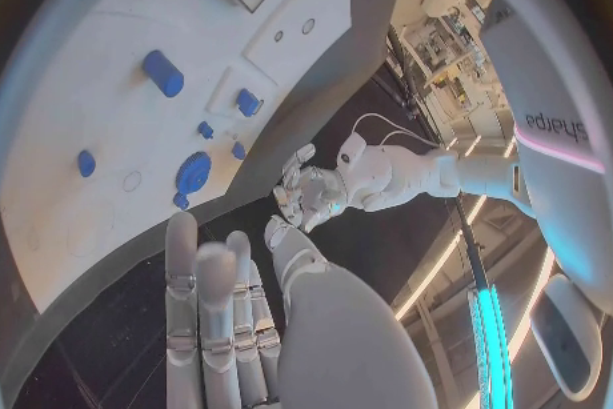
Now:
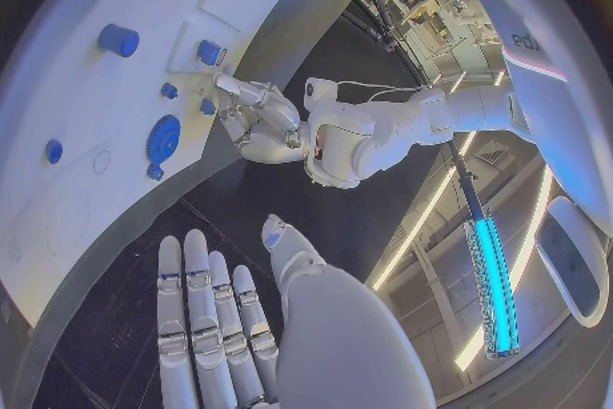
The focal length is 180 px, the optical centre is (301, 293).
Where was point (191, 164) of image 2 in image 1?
[215, 198]
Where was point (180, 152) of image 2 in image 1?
[207, 188]
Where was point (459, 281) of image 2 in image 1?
[459, 344]
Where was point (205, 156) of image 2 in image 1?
[229, 193]
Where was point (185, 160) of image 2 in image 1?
[211, 195]
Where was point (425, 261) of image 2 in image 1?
[428, 321]
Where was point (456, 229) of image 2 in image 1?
[460, 292]
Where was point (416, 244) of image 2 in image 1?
[420, 303]
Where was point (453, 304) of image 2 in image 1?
[453, 366]
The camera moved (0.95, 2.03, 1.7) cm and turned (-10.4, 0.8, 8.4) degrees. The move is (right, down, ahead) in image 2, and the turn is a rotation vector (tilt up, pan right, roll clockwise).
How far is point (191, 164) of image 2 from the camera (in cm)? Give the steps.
Match in image 1: (215, 198)
Lens distortion: too large to triangulate
Depth ≈ 31.6 cm
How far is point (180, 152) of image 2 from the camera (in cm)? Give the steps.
Match in image 1: (207, 188)
Lens distortion: too large to triangulate
Depth ≈ 24.9 cm
